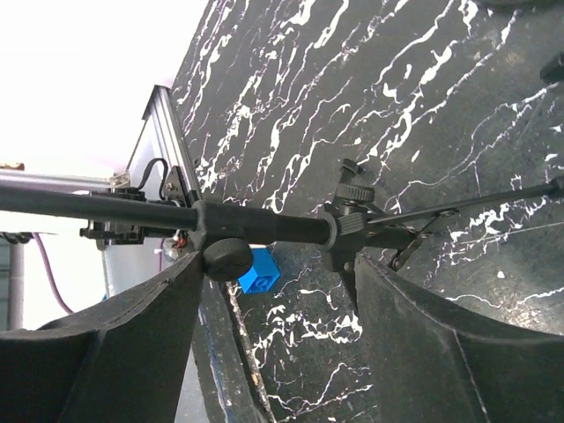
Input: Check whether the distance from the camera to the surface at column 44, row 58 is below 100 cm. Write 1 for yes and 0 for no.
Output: 1
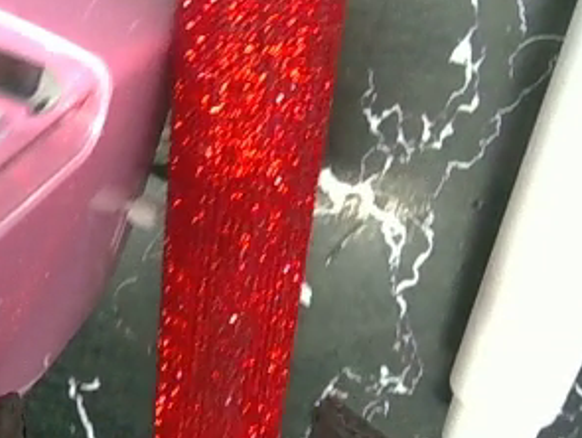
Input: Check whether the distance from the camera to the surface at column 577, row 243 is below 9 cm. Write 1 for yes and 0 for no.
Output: 0
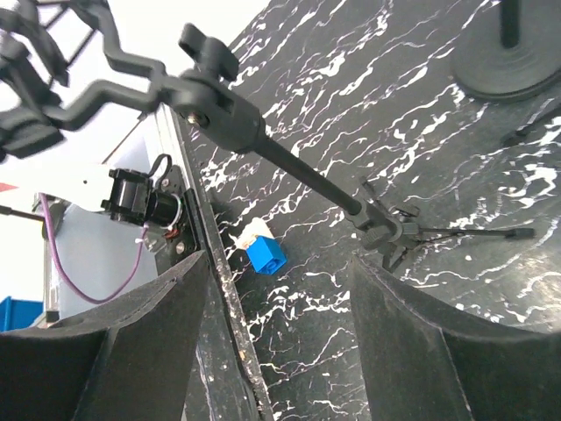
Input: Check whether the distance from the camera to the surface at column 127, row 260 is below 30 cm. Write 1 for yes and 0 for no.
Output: 0
